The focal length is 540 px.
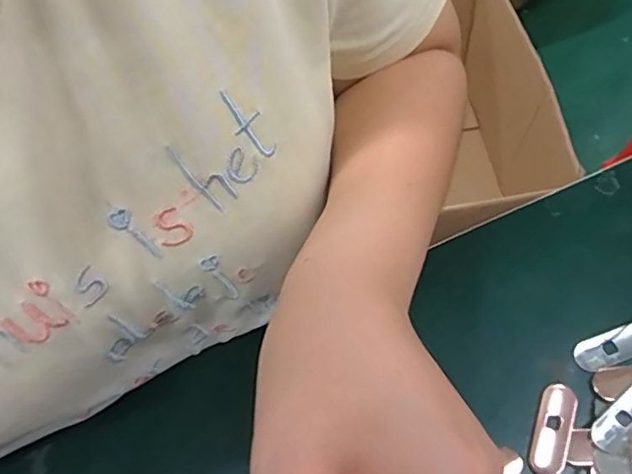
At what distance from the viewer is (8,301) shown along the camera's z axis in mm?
213

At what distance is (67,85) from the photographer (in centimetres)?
18.5

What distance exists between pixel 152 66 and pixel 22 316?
0.108m

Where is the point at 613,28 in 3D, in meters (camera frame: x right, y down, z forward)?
(0.750, -0.525, 1.315)

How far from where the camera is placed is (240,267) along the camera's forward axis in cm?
24.4

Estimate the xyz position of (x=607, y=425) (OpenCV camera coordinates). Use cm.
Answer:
(15.8, 10.2, 27.3)

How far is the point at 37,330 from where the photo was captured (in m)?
0.222

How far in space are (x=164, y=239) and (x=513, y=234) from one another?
223 millimetres

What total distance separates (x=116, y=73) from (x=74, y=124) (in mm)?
22

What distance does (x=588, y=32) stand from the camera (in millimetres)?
1338

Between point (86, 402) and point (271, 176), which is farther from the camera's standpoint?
point (86, 402)

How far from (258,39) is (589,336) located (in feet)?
0.797

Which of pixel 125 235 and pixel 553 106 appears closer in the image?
pixel 125 235

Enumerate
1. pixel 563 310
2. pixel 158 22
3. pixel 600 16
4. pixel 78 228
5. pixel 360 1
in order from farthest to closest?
pixel 600 16, pixel 563 310, pixel 360 1, pixel 78 228, pixel 158 22

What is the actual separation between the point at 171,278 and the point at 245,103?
8.0cm

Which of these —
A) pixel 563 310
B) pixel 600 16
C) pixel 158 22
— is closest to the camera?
pixel 158 22

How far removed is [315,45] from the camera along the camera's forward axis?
234 mm

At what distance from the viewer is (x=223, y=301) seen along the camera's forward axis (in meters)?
0.266

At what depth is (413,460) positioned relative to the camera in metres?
0.129

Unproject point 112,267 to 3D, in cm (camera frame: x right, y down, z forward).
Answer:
(-7.9, 1.3, 22.2)

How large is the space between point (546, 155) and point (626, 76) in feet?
1.976

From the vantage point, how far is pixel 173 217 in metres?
0.218

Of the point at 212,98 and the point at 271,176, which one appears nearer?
the point at 212,98
